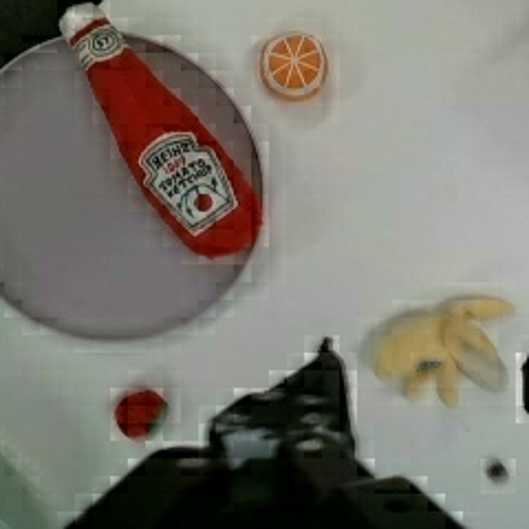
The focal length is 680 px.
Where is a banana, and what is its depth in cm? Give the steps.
Position in the image: (439, 344)
Edges: (362, 351), (497, 351)
Size in pixels = 497 - 362 = 135 px
Real size ≈ 11.1 cm
Distance from the camera = focal length * real size / size in pixels = 680 * 11.1 / 135 = 55.9 cm
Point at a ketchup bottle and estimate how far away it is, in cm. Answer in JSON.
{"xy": [164, 155], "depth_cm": 51.2}
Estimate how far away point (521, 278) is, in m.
0.57
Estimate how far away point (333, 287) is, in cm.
57.4
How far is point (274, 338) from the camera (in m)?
0.57
